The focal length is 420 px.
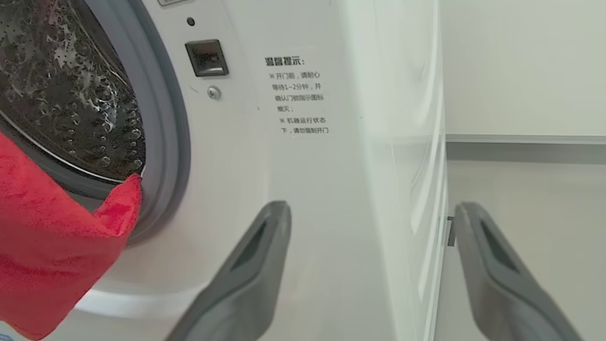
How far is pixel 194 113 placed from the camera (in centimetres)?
30.0

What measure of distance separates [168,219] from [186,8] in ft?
0.594

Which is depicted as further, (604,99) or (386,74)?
(604,99)

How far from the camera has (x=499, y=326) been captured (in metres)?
0.077

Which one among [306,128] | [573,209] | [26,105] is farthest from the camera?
[573,209]

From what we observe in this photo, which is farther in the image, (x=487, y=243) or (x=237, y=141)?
(x=237, y=141)

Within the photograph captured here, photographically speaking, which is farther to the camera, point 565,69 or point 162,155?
point 565,69

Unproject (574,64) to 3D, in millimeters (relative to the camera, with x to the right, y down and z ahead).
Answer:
(528, -210, 784)

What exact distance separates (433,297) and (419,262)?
0.573 feet

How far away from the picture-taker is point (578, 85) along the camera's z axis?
800mm

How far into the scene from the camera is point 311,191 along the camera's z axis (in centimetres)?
27.7

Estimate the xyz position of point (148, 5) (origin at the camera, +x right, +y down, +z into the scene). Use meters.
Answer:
(-0.090, -0.096, 0.267)

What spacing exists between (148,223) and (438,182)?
0.421 metres

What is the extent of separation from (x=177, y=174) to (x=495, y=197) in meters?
0.728

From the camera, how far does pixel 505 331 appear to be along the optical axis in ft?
0.244

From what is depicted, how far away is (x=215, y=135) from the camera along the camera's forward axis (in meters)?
0.302

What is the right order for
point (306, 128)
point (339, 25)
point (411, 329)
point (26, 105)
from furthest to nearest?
point (26, 105)
point (411, 329)
point (306, 128)
point (339, 25)

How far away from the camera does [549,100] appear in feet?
2.737

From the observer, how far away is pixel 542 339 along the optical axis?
0.216 ft

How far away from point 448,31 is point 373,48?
66.6cm

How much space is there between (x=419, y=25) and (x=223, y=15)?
0.824ft

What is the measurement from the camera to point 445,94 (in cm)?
90.6

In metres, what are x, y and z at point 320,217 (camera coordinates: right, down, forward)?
(0.011, 0.032, 0.287)
